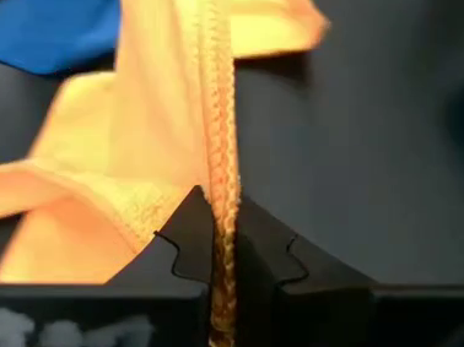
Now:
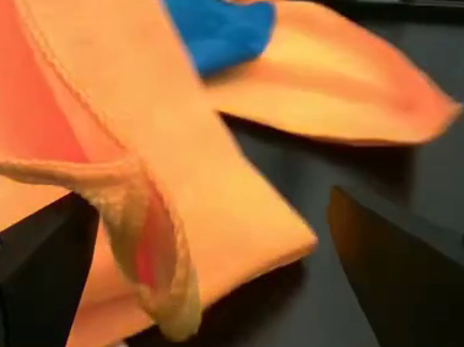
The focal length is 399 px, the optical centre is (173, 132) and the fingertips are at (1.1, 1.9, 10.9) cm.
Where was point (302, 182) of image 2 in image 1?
[249, 101]
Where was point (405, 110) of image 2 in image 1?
[296, 21]
